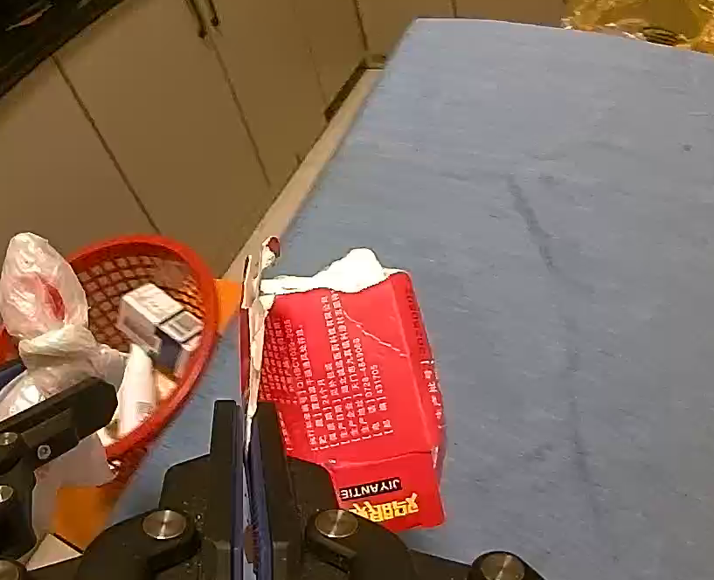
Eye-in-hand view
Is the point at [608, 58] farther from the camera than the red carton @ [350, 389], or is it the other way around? point at [608, 58]
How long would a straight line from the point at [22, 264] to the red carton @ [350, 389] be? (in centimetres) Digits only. 12.4
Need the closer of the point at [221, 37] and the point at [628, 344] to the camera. point at [628, 344]
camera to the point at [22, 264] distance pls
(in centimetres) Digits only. 16.5
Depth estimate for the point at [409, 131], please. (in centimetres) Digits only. 44.0
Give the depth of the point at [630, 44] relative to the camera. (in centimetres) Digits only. 48.6
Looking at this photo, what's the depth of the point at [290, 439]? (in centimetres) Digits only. 14.2
